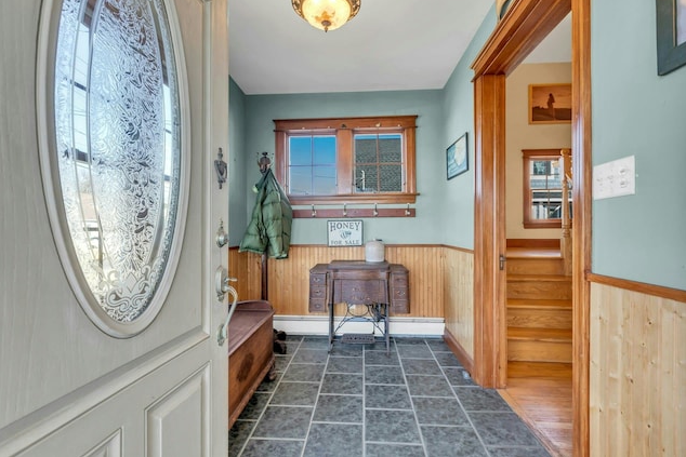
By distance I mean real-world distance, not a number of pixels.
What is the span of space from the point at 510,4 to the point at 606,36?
36.1 inches

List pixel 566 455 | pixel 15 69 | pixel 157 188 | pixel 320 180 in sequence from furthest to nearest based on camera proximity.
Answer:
pixel 320 180 > pixel 566 455 > pixel 157 188 > pixel 15 69

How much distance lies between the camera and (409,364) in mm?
2583

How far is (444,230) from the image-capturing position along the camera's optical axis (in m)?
3.25

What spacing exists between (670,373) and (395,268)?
219cm

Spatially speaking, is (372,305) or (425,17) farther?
(372,305)

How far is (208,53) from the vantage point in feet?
2.94

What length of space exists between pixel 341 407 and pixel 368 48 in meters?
2.75

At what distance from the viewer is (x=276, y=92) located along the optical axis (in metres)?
3.36

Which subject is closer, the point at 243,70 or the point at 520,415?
the point at 520,415

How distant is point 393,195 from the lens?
10.8ft

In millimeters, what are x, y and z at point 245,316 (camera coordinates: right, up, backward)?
(-776, -695, -2381)

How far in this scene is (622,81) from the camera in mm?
1006

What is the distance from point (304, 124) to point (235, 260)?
5.51 ft

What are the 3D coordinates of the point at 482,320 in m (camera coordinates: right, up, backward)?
(1.03, -0.68, -2.21)

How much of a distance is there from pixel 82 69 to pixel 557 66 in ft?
15.1

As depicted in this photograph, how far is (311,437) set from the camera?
1.70 m

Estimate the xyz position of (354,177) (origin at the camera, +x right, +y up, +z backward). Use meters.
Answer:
(0.13, 0.58, -3.38)

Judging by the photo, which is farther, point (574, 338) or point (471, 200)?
point (471, 200)

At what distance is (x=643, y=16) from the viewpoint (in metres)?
0.93

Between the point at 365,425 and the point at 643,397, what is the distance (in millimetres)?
1341

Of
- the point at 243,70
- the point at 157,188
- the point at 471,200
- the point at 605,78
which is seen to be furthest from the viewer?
the point at 243,70

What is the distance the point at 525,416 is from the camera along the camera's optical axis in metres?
1.85
